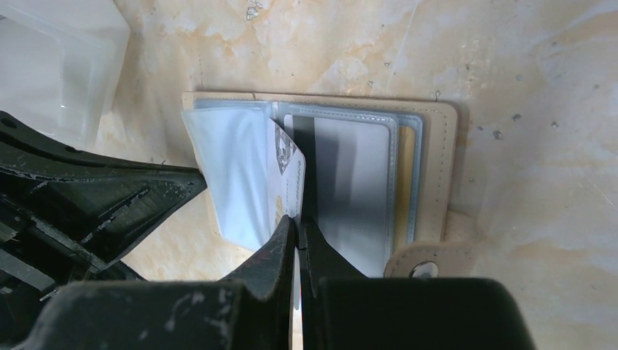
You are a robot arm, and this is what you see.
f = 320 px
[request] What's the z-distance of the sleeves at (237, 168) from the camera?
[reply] That's 0.192 m.
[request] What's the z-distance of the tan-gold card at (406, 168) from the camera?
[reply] That's 0.125 m.
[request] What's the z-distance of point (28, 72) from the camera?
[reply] That's 0.262 m.
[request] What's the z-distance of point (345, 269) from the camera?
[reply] That's 0.083 m.
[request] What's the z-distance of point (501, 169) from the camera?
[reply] That's 0.108 m.
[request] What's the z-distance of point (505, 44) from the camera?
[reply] That's 0.096 m.
